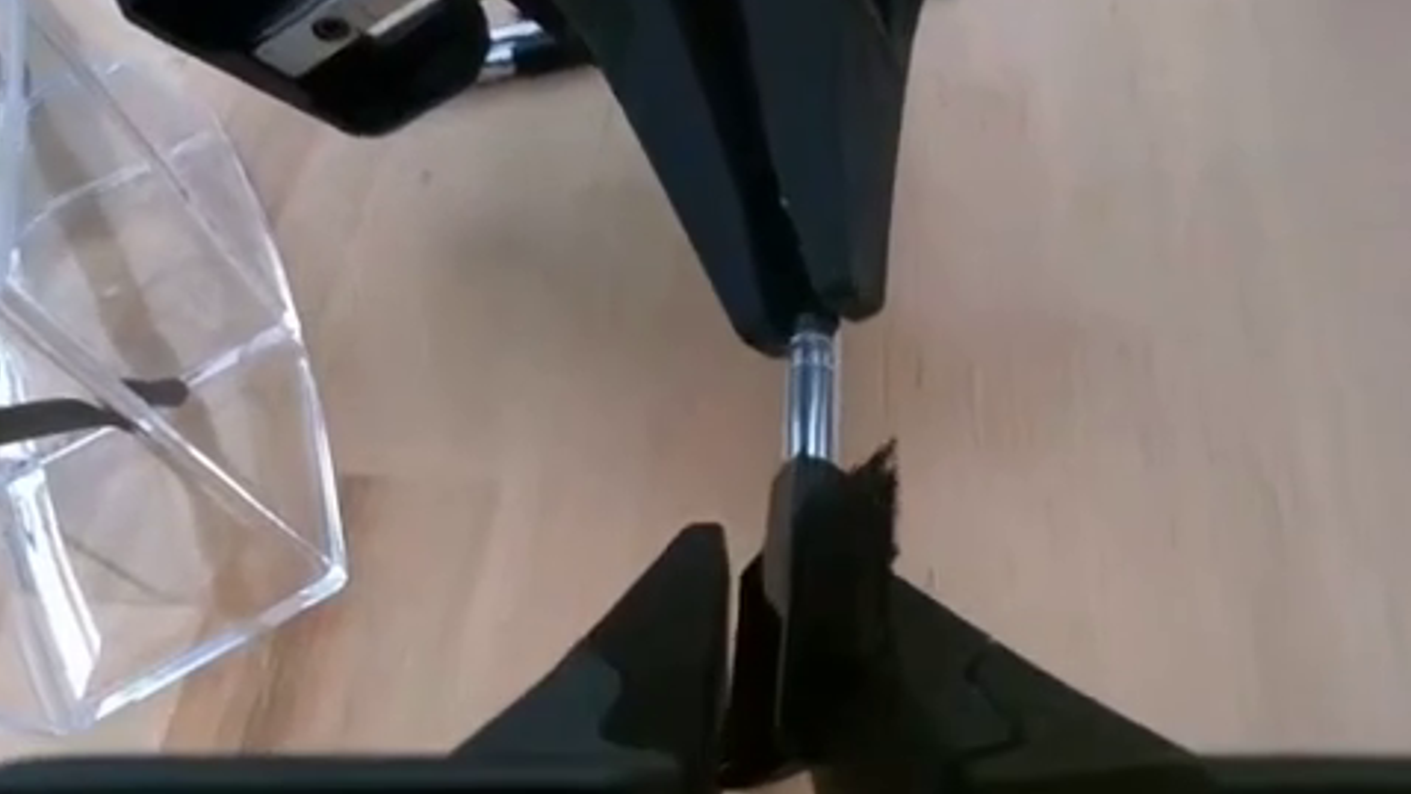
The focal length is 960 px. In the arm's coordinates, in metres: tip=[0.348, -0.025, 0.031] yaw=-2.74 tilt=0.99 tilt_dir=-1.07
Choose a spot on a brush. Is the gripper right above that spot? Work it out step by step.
Brush: pixel (810, 408)
Where the gripper would land: (784, 695)
Gap right in the picture ≈ 0.007 m
Gap up in the picture ≈ 0.012 m
Picture right, in the arm's axes = (cos(yaw), sin(yaw)) = (cos(-2.74), sin(-2.74)) = (-0.920, -0.391)
Picture up, in the arm's axes = (-sin(yaw), cos(yaw)) = (0.391, -0.920)
Move = gap right × picture right + gap up × picture up = 0.007 × (-0.920, -0.391) + 0.012 × (0.391, -0.920) = (-0.002, -0.014) m
New position = tip + move = (0.348, -0.025) + (-0.002, -0.014) = (0.346, -0.039) m
Distance to move = √((-0.002)² + (-0.014)²) = 0.014 m
Lined up (within 0.02 m)? 0.014 < 0.02, so yes
